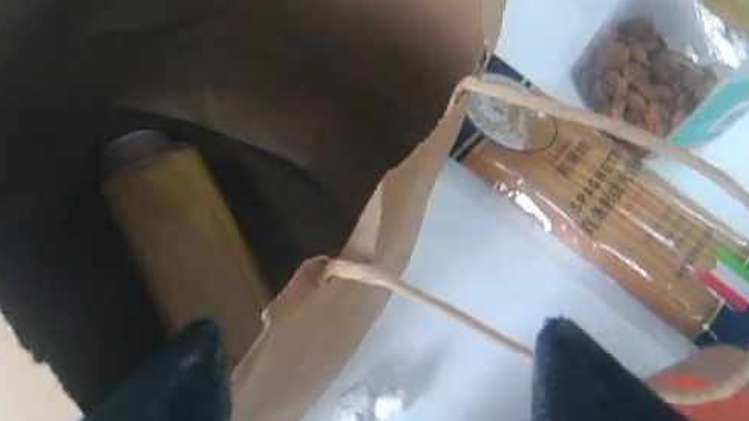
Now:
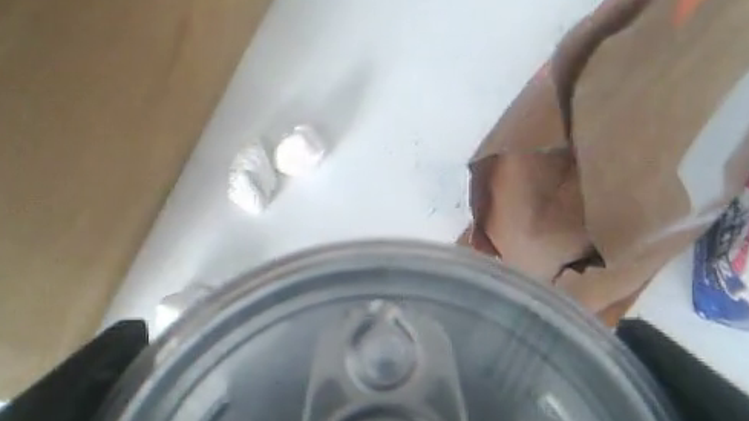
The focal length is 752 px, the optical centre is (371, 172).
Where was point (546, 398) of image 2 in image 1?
out of view
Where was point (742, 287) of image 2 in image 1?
out of view
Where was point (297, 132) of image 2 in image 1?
[395, 392]
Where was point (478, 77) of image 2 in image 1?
[517, 377]
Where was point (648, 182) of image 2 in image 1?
out of view
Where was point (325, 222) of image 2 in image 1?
out of view
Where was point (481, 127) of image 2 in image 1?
[513, 416]
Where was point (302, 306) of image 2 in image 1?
out of view
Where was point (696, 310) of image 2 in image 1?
out of view
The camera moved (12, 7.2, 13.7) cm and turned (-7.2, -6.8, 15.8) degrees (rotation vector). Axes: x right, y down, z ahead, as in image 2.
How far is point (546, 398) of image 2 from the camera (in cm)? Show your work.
Same point in image 1: out of view, so can't triangulate
Estimated depth ≈ 9.2 cm
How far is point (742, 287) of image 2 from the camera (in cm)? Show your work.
Same point in image 1: out of view, so can't triangulate
Estimated depth ≈ 24.0 cm
